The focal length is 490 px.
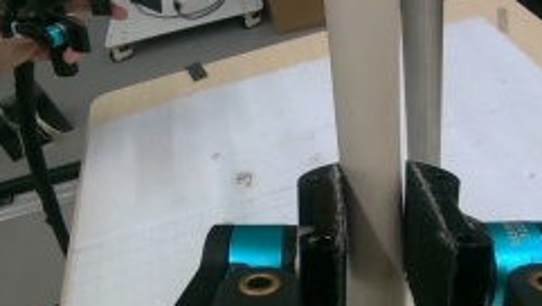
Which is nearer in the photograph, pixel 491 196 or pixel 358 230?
pixel 358 230

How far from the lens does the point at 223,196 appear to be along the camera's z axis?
471 mm

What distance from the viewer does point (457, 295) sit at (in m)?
0.073

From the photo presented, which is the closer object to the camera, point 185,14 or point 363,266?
point 363,266

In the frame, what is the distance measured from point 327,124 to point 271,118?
0.067 metres

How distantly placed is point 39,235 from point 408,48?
1.475 m

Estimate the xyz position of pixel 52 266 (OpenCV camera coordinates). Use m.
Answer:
(-0.583, 0.309, 1.364)

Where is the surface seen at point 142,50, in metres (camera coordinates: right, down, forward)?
(-0.544, -0.438, 2.220)

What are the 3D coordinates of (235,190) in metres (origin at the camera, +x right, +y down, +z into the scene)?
(-0.033, 0.036, 0.474)

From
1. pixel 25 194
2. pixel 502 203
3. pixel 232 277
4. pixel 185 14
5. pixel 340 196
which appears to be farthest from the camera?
pixel 185 14

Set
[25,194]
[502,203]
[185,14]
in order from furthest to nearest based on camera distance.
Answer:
[185,14]
[25,194]
[502,203]

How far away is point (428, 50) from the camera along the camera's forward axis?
0.215m

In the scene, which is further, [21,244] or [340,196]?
[21,244]

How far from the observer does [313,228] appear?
8.2 centimetres

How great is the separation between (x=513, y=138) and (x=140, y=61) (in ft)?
6.238

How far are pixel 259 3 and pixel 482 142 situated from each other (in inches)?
71.39

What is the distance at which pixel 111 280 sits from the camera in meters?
0.427

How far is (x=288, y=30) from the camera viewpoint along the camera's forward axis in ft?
6.917

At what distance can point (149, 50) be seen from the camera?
2.206m

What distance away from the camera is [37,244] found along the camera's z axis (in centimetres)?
144.7

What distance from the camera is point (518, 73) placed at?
50.9 cm

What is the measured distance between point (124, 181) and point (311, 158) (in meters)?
0.198

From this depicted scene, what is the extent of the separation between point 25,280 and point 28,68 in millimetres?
1021
